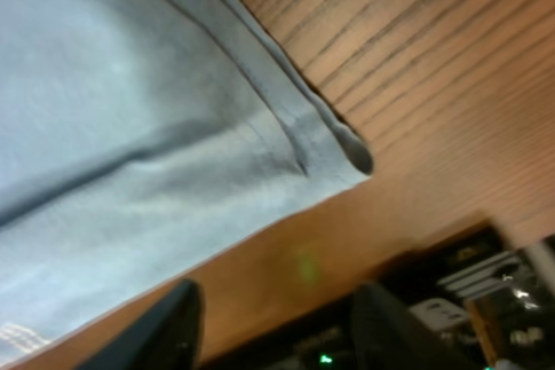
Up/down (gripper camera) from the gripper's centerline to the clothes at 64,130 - Up.
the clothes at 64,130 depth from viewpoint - 140mm.
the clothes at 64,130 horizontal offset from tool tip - Left: 81mm.
